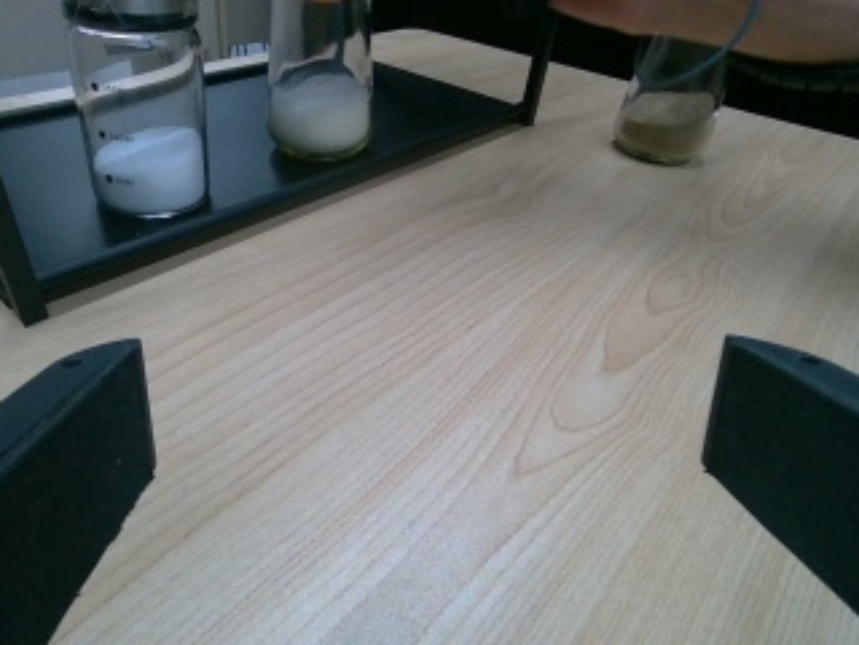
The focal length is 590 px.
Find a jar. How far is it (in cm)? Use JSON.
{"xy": [132, 38], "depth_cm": 23.8}
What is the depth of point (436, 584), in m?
0.157
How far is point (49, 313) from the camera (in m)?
0.242
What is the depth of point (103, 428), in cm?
7.7
